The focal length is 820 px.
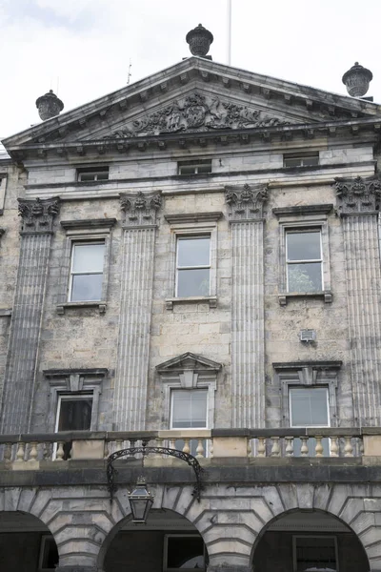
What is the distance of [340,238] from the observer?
2641cm

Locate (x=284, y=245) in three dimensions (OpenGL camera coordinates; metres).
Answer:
(3.05, 1.32, -26.78)

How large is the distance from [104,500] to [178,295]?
339 inches

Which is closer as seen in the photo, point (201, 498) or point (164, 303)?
point (201, 498)

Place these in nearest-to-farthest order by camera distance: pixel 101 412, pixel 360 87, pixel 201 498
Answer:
pixel 201 498 → pixel 101 412 → pixel 360 87

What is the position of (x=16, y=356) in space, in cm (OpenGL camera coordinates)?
(-552, -222, -2617)

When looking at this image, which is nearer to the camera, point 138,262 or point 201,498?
point 201,498

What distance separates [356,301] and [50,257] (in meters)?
10.2

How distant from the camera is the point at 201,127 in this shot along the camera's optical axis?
93.3 ft

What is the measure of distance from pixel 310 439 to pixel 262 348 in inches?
141

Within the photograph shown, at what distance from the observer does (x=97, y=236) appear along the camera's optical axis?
27938 mm

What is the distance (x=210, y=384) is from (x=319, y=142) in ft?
29.8

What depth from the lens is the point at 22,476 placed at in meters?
20.2

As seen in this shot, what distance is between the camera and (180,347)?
25.6 m

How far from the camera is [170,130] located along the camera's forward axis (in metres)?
28.6

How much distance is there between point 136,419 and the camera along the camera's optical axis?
966 inches

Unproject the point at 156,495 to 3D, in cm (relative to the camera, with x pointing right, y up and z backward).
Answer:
(-81, -499, -1967)

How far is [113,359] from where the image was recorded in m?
25.7

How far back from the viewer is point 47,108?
3178 centimetres

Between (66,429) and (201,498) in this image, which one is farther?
(66,429)

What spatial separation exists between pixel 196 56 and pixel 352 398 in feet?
43.3

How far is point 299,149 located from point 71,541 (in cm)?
1499

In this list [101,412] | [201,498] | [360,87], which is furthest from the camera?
[360,87]
